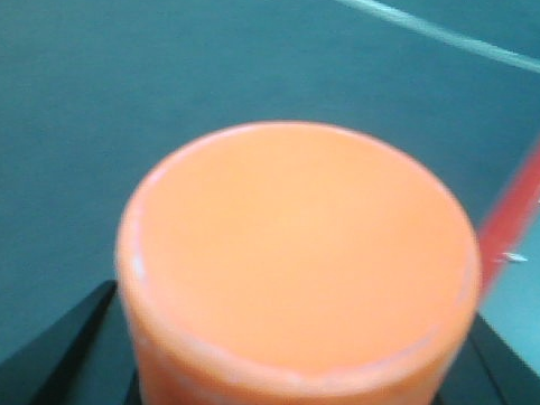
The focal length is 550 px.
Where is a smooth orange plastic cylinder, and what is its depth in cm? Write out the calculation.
Pixel: (299, 271)
Endpoints: (119, 285), (480, 285)
Size in the image = 480 - 119 = 361 px
True size: about 4.9 cm
Distance from the camera = focal length * true size / size in the image = 550 * 4.9 / 361 = 7.5 cm
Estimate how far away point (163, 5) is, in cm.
81.6
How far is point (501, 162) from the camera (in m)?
0.588
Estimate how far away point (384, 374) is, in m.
0.065
